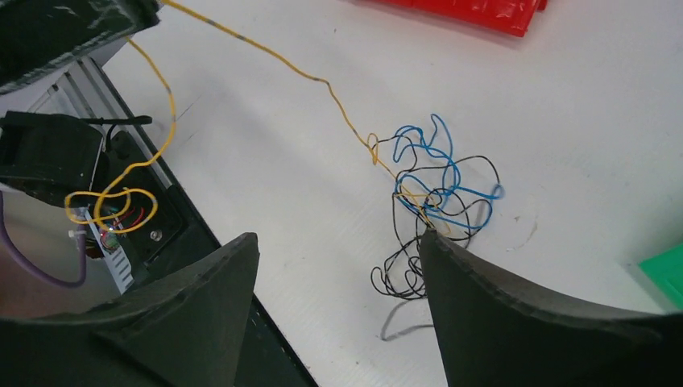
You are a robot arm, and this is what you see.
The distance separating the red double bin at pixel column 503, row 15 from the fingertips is 0.30 metres.
